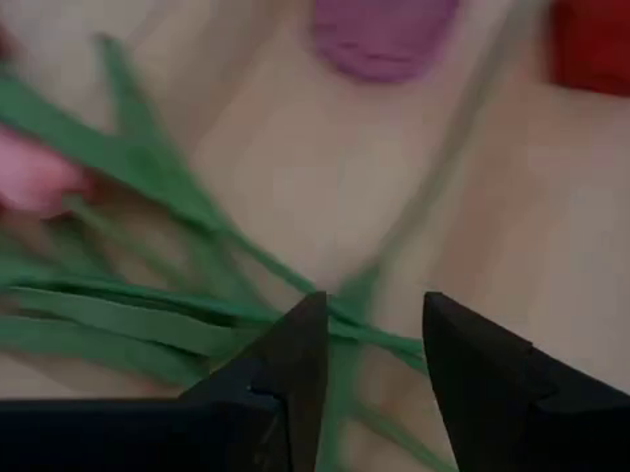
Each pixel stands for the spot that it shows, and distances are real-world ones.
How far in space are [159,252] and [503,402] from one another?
141 millimetres

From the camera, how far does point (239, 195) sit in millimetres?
181

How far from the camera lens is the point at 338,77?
0.20 m

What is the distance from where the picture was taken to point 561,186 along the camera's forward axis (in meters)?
0.19

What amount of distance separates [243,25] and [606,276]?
202 mm

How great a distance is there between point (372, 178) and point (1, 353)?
15.6 cm

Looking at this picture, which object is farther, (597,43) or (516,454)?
(597,43)

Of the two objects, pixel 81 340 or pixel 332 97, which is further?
pixel 332 97

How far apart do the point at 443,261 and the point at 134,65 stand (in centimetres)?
15.9

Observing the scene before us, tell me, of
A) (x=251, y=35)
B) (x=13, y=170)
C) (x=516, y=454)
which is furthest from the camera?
(x=251, y=35)

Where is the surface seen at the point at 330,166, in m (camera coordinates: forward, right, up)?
(0.187, 0.007, 0.030)

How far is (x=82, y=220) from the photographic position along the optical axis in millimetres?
170

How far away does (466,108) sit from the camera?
7.89 inches

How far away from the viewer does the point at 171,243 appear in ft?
0.57

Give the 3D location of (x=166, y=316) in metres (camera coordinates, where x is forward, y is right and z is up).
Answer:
(0.152, -0.051, -0.028)

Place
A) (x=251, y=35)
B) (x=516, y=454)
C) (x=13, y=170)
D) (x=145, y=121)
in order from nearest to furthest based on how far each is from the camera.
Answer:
(x=516, y=454) → (x=13, y=170) → (x=145, y=121) → (x=251, y=35)

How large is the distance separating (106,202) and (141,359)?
2.49 inches

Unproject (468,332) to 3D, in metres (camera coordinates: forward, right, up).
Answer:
(0.080, 0.029, -0.018)

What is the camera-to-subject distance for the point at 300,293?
0.17 meters

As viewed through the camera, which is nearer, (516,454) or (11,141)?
(516,454)

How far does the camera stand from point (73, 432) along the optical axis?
36mm

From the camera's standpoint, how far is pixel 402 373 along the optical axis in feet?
0.55

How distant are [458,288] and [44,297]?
155mm
